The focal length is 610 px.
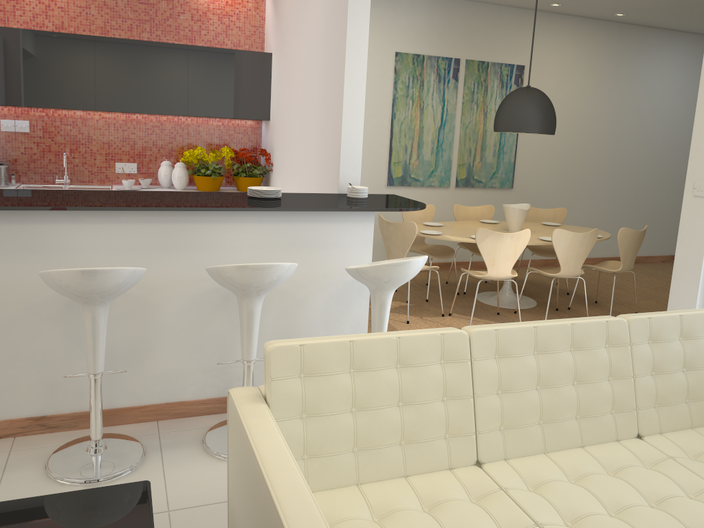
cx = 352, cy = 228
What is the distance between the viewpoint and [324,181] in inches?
177

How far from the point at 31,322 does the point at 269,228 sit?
51.1 inches

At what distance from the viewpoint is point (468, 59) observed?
7123 millimetres

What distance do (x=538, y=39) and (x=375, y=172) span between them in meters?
2.65

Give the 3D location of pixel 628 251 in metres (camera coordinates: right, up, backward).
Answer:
(2.60, -0.22, -5.73)

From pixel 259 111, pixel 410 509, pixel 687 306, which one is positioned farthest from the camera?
pixel 259 111

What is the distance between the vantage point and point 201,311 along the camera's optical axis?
3373 millimetres

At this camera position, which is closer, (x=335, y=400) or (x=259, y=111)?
(x=335, y=400)

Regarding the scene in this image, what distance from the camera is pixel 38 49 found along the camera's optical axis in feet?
17.3

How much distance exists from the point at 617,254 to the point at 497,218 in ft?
6.86

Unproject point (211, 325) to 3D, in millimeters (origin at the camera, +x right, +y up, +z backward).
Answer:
(-787, -546, -3407)

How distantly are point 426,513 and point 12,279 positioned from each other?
228cm

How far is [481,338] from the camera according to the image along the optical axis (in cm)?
234

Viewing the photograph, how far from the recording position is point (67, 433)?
3.20 meters

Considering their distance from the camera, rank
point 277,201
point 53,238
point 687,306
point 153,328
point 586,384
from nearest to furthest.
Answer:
point 586,384
point 53,238
point 153,328
point 277,201
point 687,306

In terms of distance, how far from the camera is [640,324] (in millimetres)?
2621

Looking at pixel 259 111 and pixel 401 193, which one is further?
pixel 401 193

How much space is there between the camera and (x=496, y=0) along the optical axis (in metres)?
6.97

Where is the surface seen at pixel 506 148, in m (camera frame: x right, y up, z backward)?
(1.91, 0.98, -7.51)

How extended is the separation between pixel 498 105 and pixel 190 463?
225 inches

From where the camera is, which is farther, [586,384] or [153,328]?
[153,328]

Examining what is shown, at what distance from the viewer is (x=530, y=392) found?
2.39 m

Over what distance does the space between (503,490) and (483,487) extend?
68 mm
